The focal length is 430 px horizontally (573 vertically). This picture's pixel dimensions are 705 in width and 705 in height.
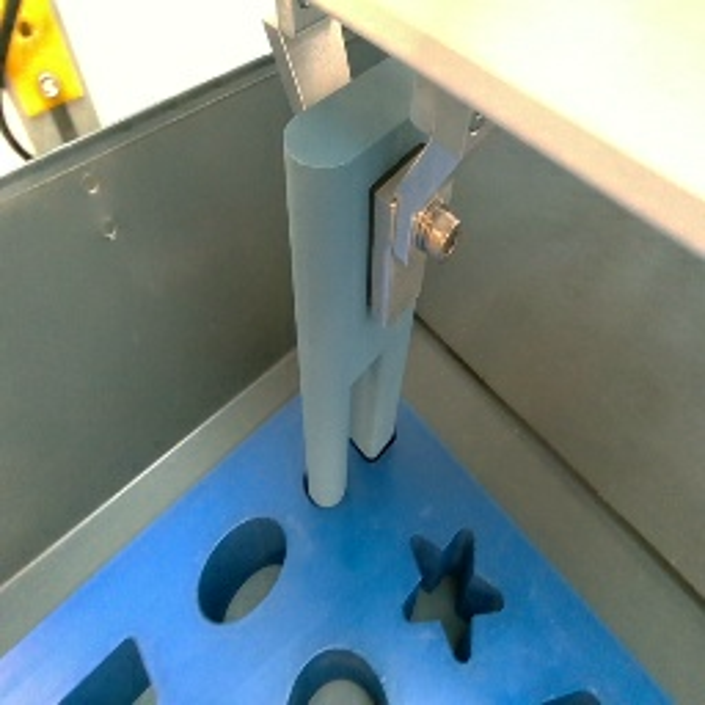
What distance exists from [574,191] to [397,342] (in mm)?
175

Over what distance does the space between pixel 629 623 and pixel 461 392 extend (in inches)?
5.52

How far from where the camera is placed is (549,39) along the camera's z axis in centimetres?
6.6

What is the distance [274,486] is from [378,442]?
2.26 inches

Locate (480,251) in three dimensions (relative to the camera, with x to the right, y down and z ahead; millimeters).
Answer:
(100, -55, 316)

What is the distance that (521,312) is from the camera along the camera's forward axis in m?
0.30

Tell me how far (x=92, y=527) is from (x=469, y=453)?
0.24 meters

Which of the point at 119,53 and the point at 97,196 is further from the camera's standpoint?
the point at 119,53

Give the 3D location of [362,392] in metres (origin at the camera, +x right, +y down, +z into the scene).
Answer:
(0.008, 0.014, 0.203)

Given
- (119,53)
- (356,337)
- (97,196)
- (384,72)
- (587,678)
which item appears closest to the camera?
(384,72)

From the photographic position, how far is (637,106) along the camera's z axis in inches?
2.33

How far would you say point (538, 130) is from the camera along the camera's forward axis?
0.07m

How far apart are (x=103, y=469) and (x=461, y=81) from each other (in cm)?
27.5

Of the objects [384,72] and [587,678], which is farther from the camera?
[587,678]

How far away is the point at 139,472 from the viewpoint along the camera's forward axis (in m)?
0.28

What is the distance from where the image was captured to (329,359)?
154 mm

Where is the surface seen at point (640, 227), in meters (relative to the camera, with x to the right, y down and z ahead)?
(0.178, -0.057, 0.257)

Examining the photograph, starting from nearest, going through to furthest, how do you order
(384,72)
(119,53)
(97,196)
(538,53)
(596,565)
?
(538,53)
(384,72)
(97,196)
(596,565)
(119,53)

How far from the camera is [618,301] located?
10.32 inches

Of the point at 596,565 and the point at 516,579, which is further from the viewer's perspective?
the point at 596,565

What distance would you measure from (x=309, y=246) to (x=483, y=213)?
0.23m

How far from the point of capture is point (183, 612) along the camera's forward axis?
0.19m

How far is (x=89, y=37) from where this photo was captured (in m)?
0.26
